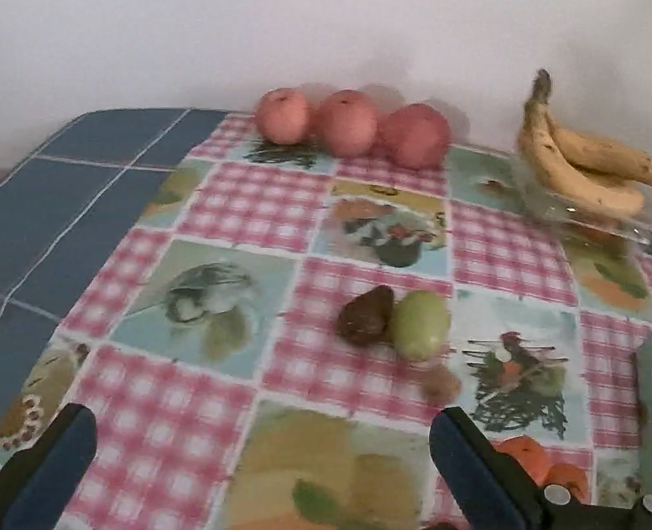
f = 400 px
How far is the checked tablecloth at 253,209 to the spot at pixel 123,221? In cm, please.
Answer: My estimate is 13.4 cm.
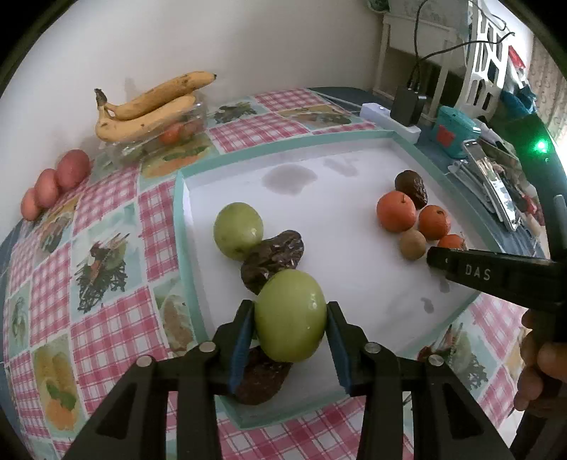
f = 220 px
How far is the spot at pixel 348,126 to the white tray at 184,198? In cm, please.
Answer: My estimate is 27.0 cm.
